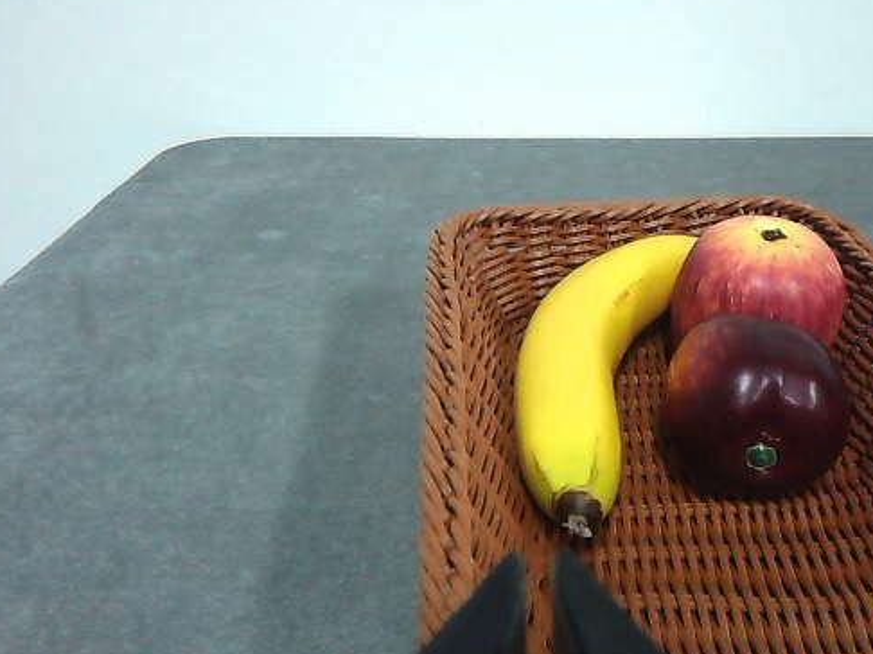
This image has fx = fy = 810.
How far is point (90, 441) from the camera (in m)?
0.347
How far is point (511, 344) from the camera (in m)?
0.381
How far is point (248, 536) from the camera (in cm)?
29.9
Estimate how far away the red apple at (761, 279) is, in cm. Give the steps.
Real size: about 6.6 cm
Opposite edges: (677, 281), (842, 279)
Size in the image = sqrt((842 - 677)^2 + (281 - 279)^2) = 165 px
Depth = focal length * real size / size in the image = 810 * 6.6 / 165 = 32.4 cm
